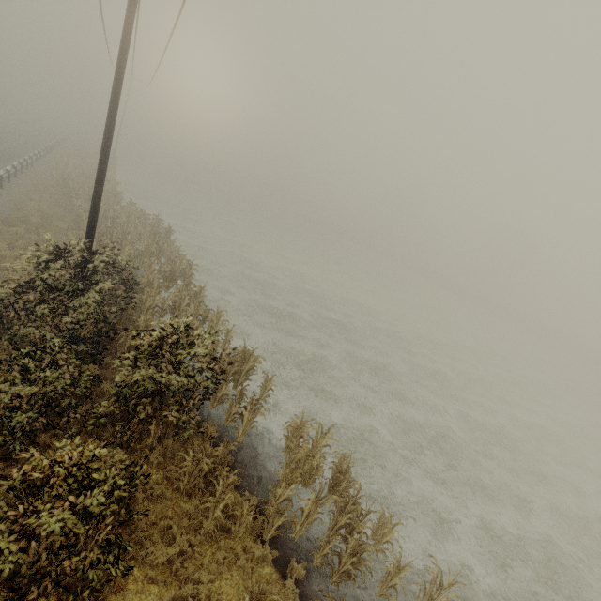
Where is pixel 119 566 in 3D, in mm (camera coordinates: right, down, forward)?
(-2982, 4392, 4957)

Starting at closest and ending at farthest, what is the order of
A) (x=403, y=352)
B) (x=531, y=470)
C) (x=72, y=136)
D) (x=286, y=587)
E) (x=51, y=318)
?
(x=286, y=587) < (x=51, y=318) < (x=531, y=470) < (x=403, y=352) < (x=72, y=136)

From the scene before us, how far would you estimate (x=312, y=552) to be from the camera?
7145 millimetres

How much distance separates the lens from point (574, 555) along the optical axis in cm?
1101

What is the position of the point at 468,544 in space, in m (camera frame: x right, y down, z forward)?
(5.43, 7.89, 9.73)

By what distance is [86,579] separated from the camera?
5711 millimetres

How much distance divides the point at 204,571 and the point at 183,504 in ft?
5.24

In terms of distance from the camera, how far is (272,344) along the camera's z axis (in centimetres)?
1638

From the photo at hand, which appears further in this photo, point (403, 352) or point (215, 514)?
point (403, 352)

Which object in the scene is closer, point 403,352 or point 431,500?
point 431,500

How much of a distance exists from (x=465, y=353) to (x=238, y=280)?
21513mm

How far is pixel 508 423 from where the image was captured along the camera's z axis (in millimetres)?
18406

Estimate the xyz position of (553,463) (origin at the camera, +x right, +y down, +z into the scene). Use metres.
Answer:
(13.70, 8.82, 16.27)

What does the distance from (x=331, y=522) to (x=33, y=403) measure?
7916mm

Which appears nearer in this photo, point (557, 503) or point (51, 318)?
point (51, 318)

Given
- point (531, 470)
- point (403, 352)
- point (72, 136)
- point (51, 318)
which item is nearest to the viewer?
point (51, 318)

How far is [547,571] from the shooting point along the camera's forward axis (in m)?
9.95

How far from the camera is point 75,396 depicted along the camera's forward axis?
8.58m
